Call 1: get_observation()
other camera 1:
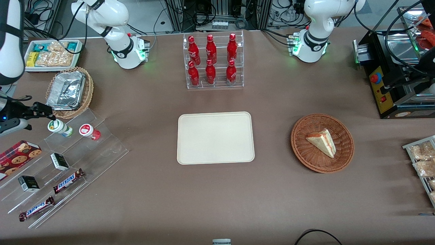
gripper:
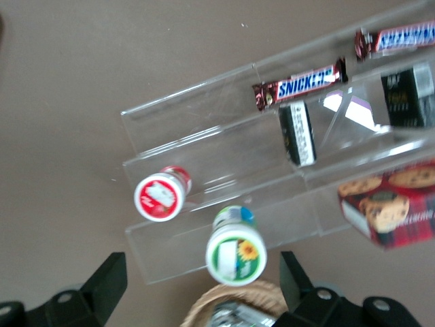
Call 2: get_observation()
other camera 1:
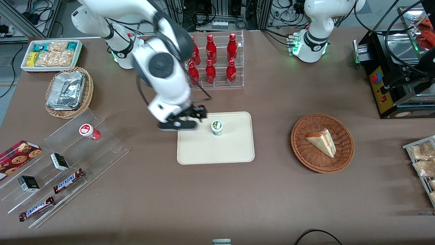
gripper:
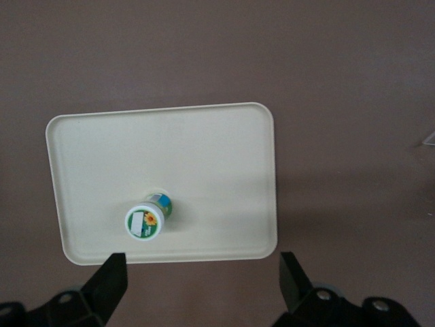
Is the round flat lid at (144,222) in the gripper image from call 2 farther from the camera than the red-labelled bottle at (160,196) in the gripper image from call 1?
Yep
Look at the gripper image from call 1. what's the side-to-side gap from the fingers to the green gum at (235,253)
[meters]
0.023 metres to the right
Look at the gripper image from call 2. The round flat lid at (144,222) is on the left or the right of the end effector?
Left
